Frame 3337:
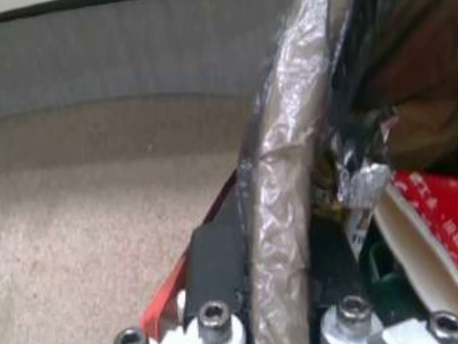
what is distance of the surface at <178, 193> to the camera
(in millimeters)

~497 millimetres

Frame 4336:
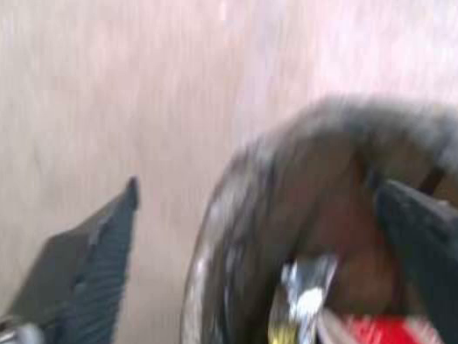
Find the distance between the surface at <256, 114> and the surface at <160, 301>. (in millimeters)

~201 millimetres

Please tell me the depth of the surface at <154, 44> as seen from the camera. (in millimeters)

~556 millimetres

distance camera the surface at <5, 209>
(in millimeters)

~436 millimetres

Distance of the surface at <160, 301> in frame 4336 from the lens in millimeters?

~397 millimetres

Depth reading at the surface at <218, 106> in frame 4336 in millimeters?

~507 millimetres

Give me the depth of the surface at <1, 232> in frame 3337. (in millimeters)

~498 millimetres

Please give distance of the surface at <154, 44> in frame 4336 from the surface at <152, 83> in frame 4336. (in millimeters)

~54 millimetres

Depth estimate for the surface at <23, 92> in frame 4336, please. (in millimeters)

~512 millimetres

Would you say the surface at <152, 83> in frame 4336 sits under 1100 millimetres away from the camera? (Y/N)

Y

